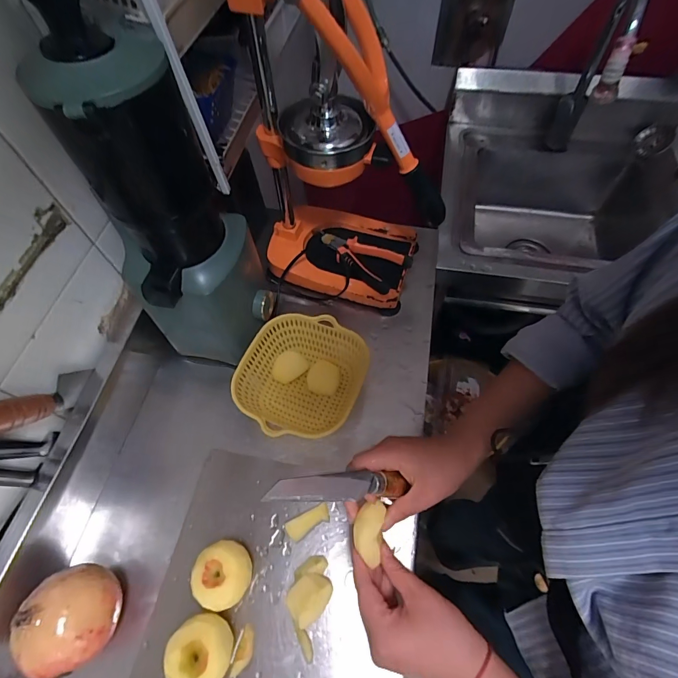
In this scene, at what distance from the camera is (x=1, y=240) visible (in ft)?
1.220

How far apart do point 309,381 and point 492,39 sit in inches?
46.21

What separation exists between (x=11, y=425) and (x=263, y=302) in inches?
12.30

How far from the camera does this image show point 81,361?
1.594 ft

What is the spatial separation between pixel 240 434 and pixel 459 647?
14.37 inches

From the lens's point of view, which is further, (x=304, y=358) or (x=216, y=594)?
(x=304, y=358)

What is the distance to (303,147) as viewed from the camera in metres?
0.469

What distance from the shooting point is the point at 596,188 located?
0.903 m

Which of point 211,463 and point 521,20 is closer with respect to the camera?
point 211,463

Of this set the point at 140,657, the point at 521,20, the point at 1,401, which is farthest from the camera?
the point at 521,20

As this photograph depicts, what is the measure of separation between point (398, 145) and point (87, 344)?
47.7 centimetres

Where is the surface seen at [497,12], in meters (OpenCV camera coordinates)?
(0.426, -0.874, 1.004)

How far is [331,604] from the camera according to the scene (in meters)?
0.437

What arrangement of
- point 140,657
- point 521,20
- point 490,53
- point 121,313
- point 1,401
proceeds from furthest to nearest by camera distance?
point 490,53, point 521,20, point 121,313, point 140,657, point 1,401

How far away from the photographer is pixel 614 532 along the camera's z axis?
0.224 metres

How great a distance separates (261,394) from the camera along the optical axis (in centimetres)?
56.2

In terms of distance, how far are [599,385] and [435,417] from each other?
30.79 inches

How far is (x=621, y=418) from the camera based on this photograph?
246 mm

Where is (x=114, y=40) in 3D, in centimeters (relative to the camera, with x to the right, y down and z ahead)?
(-17.6, -23.3, 29.2)

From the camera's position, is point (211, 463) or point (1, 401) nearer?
point (1, 401)

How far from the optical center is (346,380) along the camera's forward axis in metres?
0.579

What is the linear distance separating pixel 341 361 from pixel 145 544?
357 millimetres

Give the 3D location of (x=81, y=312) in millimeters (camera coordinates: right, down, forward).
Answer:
(-330, -34, 480)
